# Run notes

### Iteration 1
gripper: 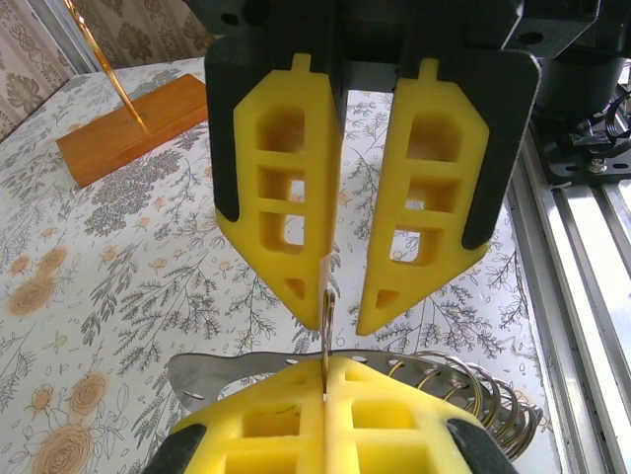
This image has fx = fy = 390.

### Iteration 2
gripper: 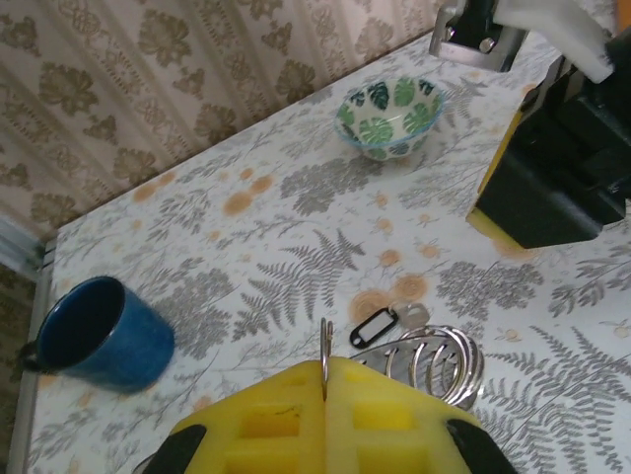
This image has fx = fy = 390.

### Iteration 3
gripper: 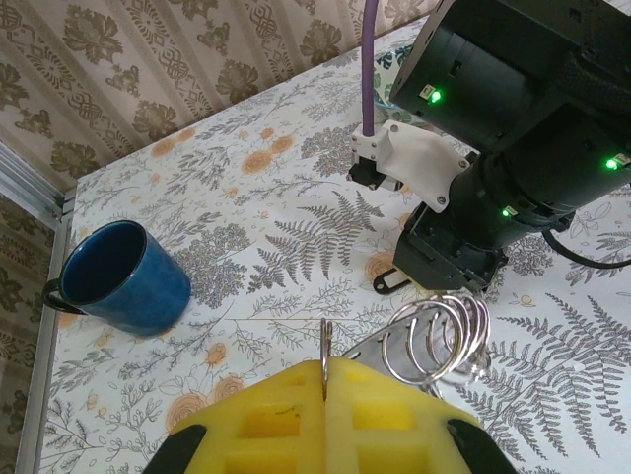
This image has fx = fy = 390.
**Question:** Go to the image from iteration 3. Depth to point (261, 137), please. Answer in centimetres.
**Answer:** 52.7 cm

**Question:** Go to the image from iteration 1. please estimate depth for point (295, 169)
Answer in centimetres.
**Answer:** 8.4 cm

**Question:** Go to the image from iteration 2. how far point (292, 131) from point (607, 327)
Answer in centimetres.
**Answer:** 43.6 cm

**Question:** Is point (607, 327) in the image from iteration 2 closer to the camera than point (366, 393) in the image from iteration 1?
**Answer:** no

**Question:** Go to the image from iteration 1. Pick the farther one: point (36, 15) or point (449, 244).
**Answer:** point (36, 15)

